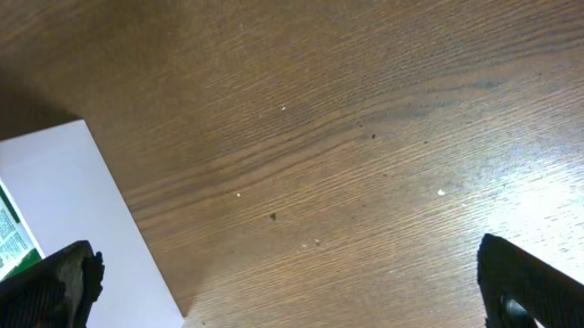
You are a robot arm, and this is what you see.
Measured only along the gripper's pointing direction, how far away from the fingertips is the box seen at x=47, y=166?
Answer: It's 13.0 centimetres.
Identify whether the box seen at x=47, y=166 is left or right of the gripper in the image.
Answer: Left, that's it.
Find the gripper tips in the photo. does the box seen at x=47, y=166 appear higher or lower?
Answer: In the photo, the box seen at x=47, y=166 appears higher than the gripper tips.
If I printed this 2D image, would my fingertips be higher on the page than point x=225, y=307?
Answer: Yes.
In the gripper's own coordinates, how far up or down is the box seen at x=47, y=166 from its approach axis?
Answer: The gripper should go 5.0 centimetres down.
